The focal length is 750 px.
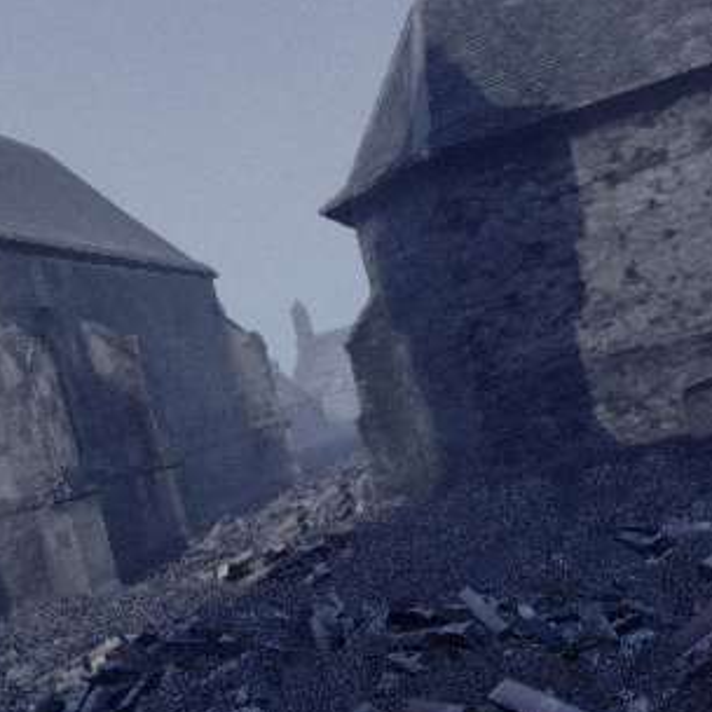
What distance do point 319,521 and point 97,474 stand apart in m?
5.12

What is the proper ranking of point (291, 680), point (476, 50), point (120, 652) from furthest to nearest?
point (476, 50) > point (120, 652) > point (291, 680)

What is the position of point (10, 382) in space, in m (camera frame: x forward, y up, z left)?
(14.73, -0.57, 6.80)

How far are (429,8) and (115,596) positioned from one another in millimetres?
14873

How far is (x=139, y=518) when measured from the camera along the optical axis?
56.2ft

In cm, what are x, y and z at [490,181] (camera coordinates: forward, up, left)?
(1523, 342, -268)

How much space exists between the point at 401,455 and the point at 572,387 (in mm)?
4679

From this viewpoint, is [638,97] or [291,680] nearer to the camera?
[291,680]

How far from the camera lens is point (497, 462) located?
612 inches

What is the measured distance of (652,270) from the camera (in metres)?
14.4

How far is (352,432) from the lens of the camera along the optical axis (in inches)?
2010

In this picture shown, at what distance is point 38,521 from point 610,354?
11697 millimetres

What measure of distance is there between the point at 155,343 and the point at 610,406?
39.1ft

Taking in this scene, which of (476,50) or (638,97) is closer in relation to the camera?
(638,97)

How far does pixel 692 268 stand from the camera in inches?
562

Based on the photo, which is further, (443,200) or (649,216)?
(443,200)

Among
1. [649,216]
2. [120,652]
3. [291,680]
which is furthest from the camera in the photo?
[649,216]

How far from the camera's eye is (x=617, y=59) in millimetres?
14617

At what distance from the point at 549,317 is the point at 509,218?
6.92 feet

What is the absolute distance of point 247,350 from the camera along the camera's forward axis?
24488mm

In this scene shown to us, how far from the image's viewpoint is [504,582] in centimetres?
891

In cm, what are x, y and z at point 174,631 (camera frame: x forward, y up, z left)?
(941, -356, 234)

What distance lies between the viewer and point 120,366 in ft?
56.8
